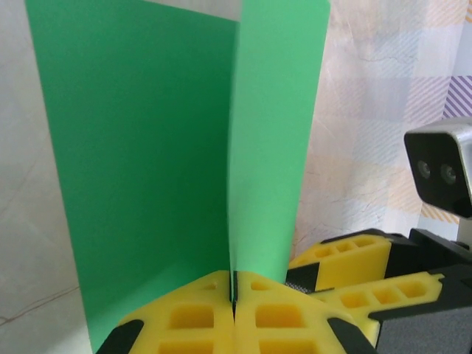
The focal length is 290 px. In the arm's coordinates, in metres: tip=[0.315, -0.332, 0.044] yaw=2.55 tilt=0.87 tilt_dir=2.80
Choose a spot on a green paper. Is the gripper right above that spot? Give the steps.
Green paper: at (147, 147)
Going straight down, the gripper lands at: (184, 261)
Error right in the picture ≈ -0.012 m
Error up in the picture ≈ 0.044 m
Picture right, in the arm's axes = (cos(yaw), sin(yaw)) = (cos(2.55), sin(2.55)) = (-0.830, 0.558)
Picture up, in the arm's axes = (-sin(yaw), cos(yaw)) = (-0.558, -0.830)
Move = error right × picture right + error up × picture up = -0.012 × (-0.830, 0.558) + 0.044 × (-0.558, -0.830) = (-0.015, -0.043) m
Goal = tip + move = (0.315, -0.332) + (-0.015, -0.043) = (0.300, -0.375) m
Length of the move = √((-0.015)² + (-0.043)²) = 0.046 m
Lined up (within 0.02 m)? 0.046 ≥ 0.02, so no
